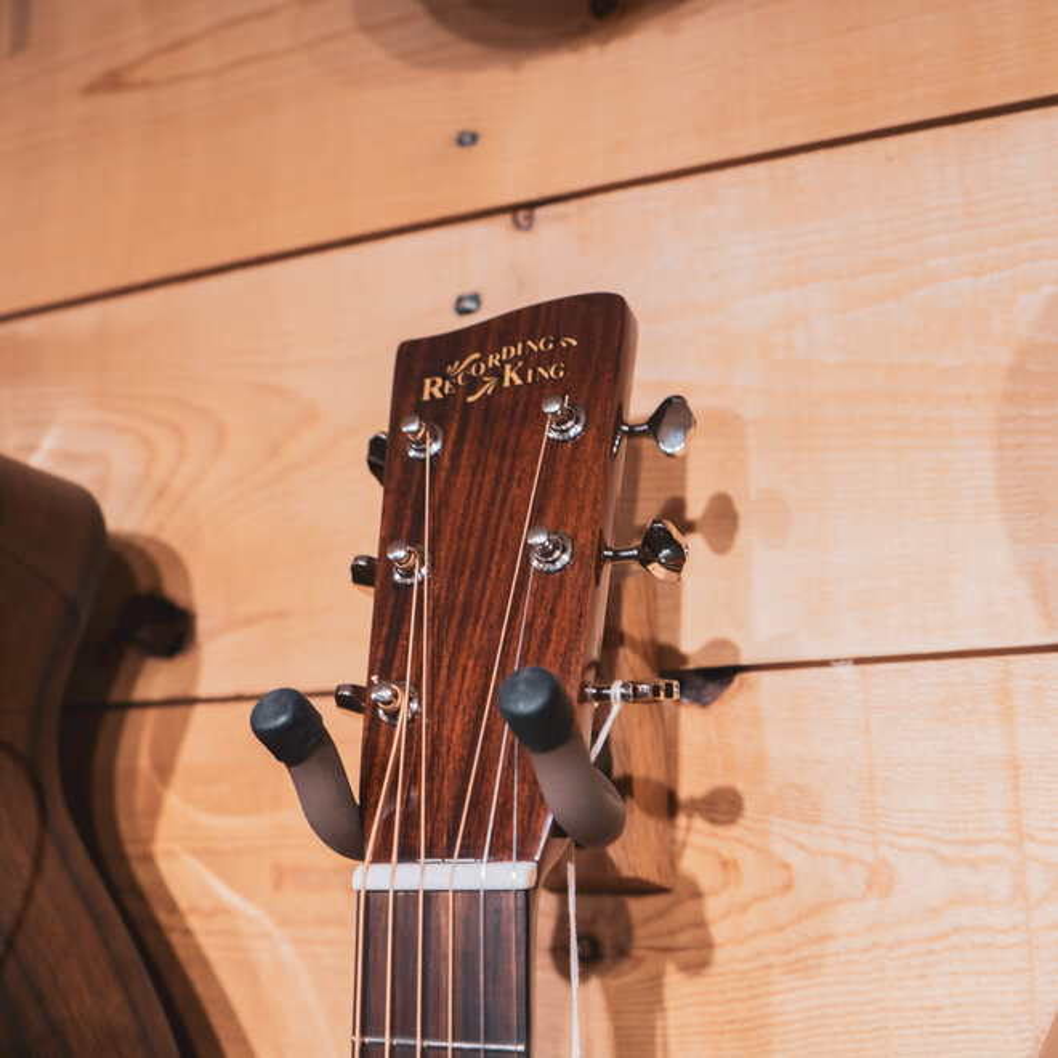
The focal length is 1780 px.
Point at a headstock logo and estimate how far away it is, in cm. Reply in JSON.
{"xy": [497, 369], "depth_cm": 48.1}
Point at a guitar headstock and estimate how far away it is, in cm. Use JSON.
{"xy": [486, 563], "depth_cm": 46.0}
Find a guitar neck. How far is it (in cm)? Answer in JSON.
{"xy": [446, 972], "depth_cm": 42.2}
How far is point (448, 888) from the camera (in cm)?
42.5
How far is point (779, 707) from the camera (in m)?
0.502
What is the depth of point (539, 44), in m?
0.593
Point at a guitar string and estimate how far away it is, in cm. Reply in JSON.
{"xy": [486, 709], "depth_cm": 44.2}
